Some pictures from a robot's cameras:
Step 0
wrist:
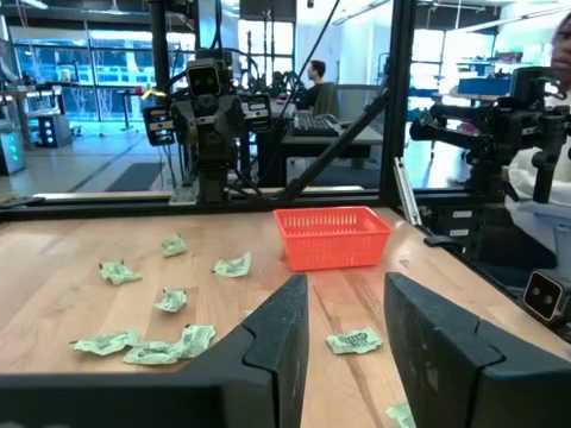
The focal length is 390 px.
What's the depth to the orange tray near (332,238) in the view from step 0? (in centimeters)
It's roughly 51.1 cm from the lens.
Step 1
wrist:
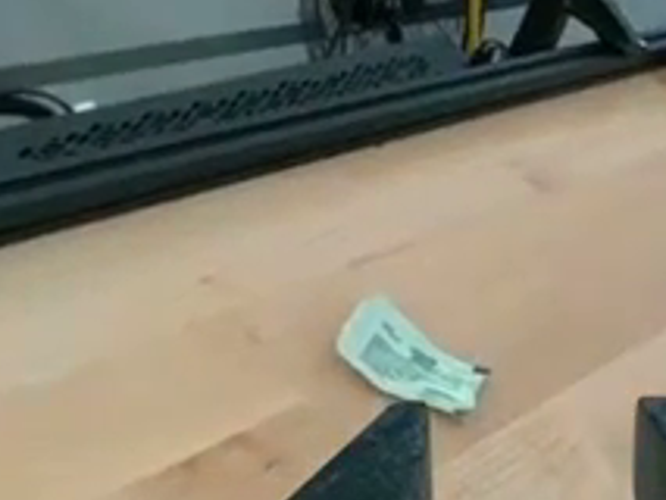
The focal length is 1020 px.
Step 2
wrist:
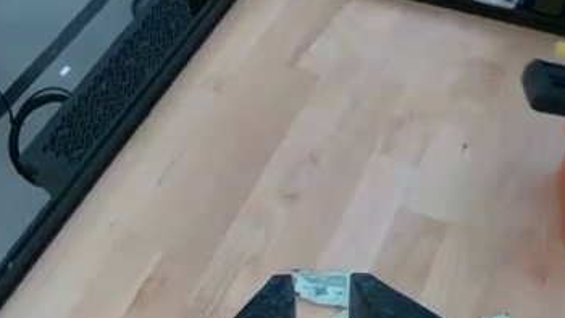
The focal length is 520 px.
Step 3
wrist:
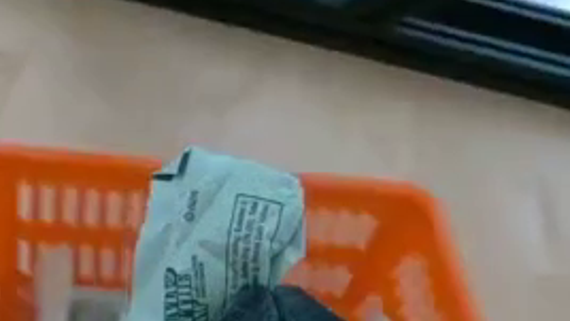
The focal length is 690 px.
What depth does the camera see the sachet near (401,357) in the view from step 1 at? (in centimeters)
39.6 cm.
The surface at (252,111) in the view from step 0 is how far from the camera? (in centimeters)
That's 58.7 cm.
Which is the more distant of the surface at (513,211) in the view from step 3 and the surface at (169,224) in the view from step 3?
The surface at (513,211) in the view from step 3.
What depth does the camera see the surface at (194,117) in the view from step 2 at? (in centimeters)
The depth is 59.3 cm.
